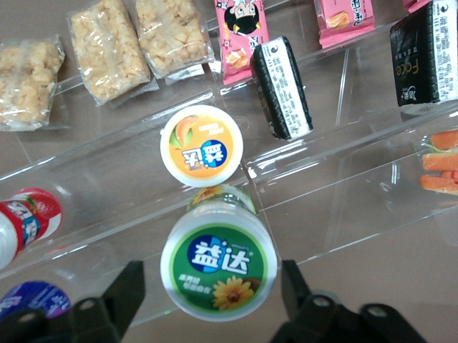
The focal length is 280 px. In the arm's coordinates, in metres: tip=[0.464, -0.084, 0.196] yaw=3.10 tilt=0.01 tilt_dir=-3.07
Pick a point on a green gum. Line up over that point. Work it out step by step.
Green gum: pixel (218, 267)
Where the gripper would land: (214, 266)
Gap right in the image ~ 0.003 m
Gap up in the image ~ 0.012 m
Image right, in the arm's axes = (cos(yaw), sin(yaw)) = (cos(3.10), sin(3.10)) = (-0.999, 0.042)
Image up, in the arm's axes = (-sin(yaw), cos(yaw)) = (-0.042, -0.999)
Move = gap right * image right + gap up * image up = 0.003 * (-0.999, 0.042) + 0.012 * (-0.042, -0.999) = (-0.004, -0.012) m
New position = tip + move = (0.464, -0.084) + (-0.004, -0.012) = (0.460, -0.096) m
Length of the move = sqrt((-0.004)**2 + (-0.012)**2) = 0.013 m
Lined up to begin with (within 0.02 m)? 0.013 < 0.02, so yes
